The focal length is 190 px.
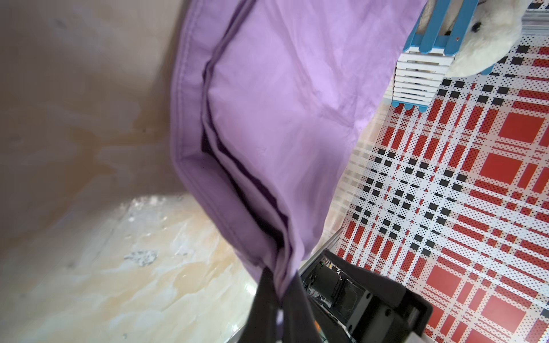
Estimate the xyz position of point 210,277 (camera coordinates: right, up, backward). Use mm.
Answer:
(-53, -81, -153)

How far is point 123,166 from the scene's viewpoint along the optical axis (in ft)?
0.254

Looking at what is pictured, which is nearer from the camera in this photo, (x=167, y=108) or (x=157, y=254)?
(x=167, y=108)

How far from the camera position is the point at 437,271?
2.040 ft

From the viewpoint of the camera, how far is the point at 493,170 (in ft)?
1.849

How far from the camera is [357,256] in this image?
74.9 cm

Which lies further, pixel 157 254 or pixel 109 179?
pixel 157 254

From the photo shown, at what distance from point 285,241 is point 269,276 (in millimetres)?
16

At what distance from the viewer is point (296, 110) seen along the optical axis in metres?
0.131

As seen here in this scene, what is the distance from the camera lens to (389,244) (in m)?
0.695

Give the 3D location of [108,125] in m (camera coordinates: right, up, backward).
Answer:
(-0.060, 0.015, -0.069)

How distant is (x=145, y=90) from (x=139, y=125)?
0.042 ft

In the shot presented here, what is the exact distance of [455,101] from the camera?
0.613m

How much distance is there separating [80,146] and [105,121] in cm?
1.1

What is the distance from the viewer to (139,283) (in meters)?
0.102

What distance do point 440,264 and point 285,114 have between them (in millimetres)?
787

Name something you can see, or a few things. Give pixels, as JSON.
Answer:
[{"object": "pants", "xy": [267, 119]}]

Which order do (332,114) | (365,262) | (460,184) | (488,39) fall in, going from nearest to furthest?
1. (332,114)
2. (488,39)
3. (460,184)
4. (365,262)
